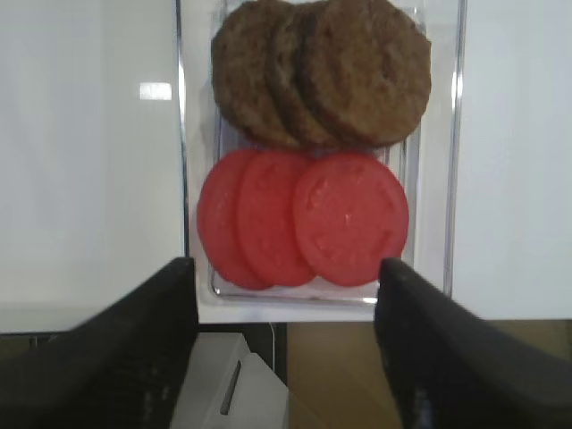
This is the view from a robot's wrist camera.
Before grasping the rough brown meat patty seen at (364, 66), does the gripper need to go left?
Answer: no
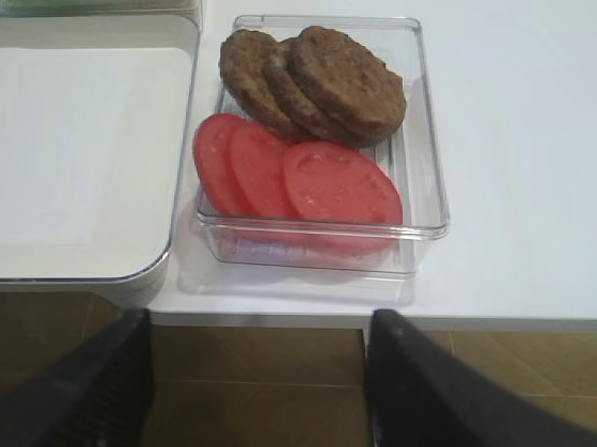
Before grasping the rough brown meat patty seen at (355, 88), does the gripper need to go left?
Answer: no
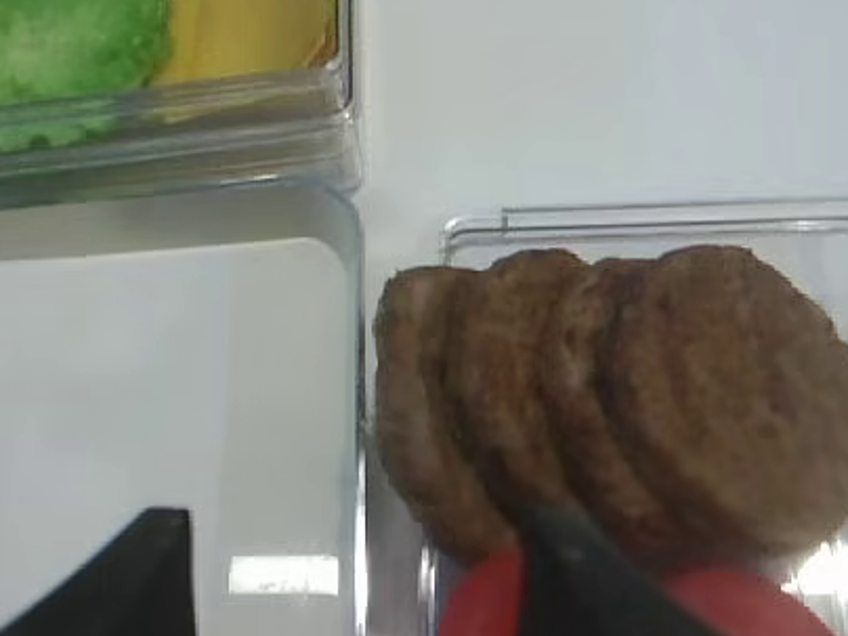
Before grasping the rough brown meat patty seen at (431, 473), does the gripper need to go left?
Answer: no
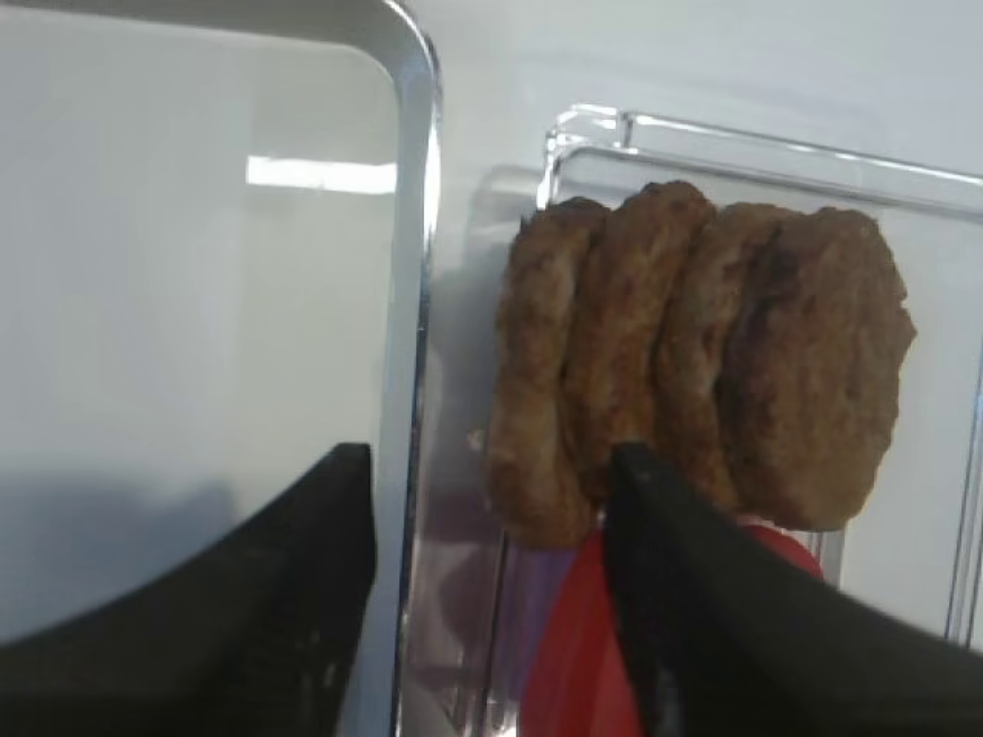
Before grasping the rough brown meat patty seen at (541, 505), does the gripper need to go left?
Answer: no
